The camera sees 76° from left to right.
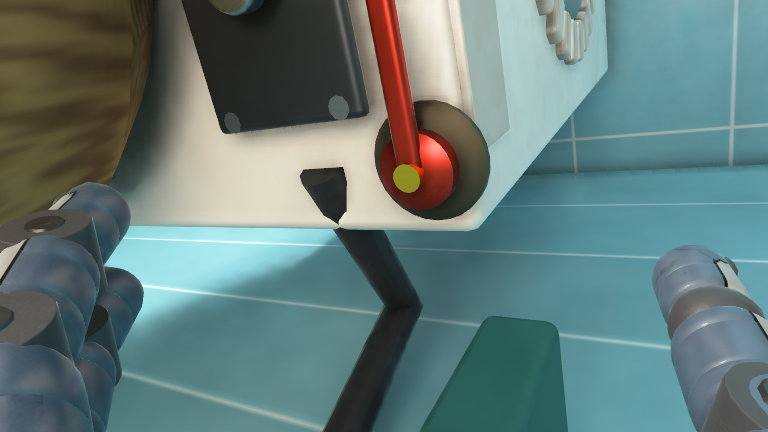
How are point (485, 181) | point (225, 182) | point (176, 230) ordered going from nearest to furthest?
point (485, 181) → point (225, 182) → point (176, 230)

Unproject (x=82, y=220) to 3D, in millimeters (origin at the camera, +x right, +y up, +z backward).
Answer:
(-60, -1, -98)

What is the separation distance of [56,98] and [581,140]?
1.050m

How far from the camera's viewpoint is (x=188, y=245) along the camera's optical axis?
1.219 metres

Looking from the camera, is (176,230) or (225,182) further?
(176,230)

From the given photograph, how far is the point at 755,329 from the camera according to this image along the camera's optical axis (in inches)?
3.52

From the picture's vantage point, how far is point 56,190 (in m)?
0.380

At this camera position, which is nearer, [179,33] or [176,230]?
[179,33]

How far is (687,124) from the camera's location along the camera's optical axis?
101.7 cm

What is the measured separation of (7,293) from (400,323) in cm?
44.4

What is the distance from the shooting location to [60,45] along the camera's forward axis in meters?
0.313

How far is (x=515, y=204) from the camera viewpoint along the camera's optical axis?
3.415 ft

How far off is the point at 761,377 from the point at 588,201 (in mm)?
965

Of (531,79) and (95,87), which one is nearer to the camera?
(95,87)

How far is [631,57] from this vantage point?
101.9cm

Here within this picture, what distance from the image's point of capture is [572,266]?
2.444 ft

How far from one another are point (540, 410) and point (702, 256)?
0.755 ft

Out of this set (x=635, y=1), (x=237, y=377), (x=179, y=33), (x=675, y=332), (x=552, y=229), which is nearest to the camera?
(x=675, y=332)

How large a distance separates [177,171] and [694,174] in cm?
98.1

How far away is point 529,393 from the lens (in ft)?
1.002

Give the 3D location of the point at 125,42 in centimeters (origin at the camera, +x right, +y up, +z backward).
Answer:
(-18.9, 12.7, -35.9)

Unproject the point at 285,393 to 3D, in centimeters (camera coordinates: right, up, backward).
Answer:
(-11.9, -21.4, -59.2)

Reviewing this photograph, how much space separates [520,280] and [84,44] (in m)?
0.612
